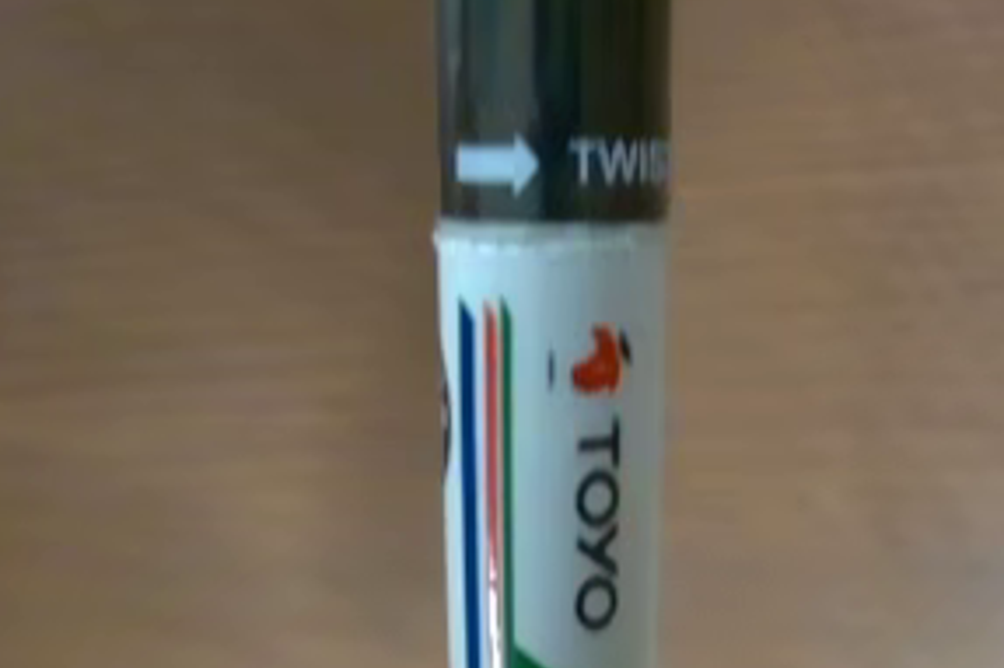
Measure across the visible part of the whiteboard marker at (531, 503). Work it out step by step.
Physical size ≈ 1.3 cm
Opposite edges: (446, 503), (659, 503)
Apparent size = 659 - 446 = 213 px
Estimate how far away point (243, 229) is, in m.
0.181
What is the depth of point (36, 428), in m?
0.199
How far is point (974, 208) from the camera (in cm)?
15.1
